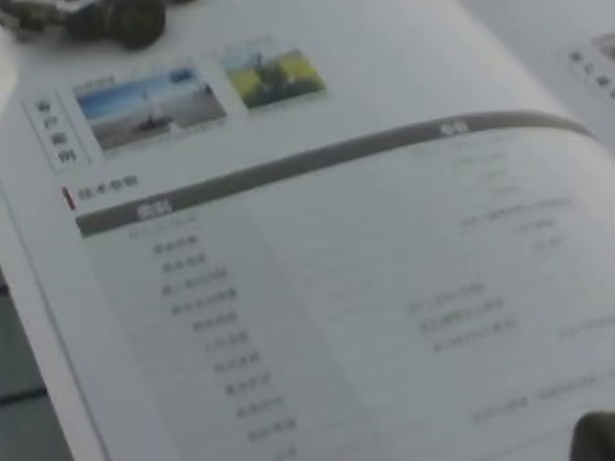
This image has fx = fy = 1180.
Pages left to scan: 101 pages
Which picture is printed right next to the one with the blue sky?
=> The picture with yellow and green colours
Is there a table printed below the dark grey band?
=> Yes, rows of blurry text are laid out like a table under the band.
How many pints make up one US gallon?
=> Eight pints
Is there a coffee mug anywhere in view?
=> No, no mug is visible.
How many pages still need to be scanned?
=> There are 101 pages left to scan.
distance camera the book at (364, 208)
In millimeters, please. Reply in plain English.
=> Depth: 343 millimetres.
